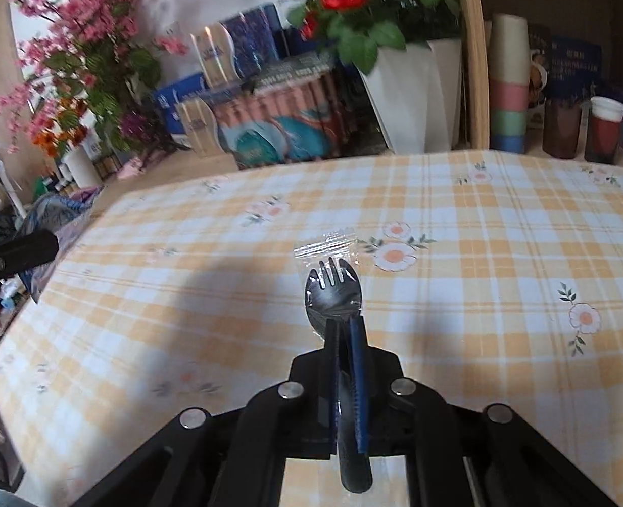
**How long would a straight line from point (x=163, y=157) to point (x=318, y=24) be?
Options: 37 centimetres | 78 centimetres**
78 centimetres

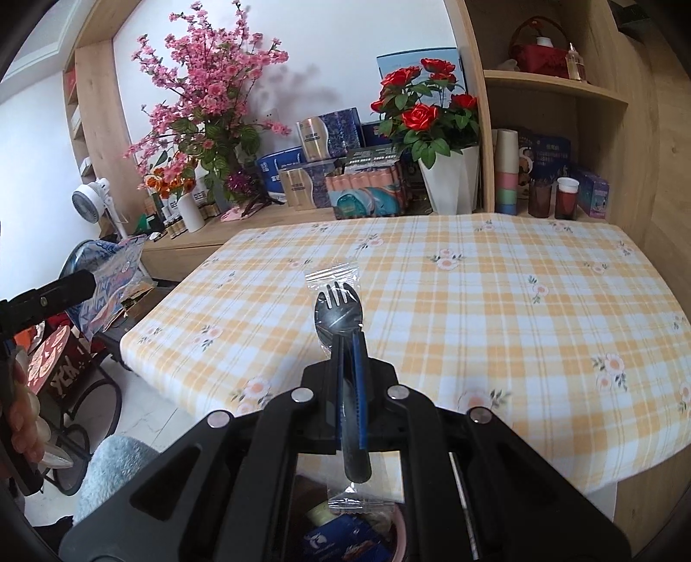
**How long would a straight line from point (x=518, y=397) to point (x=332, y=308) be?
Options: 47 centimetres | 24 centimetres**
24 centimetres

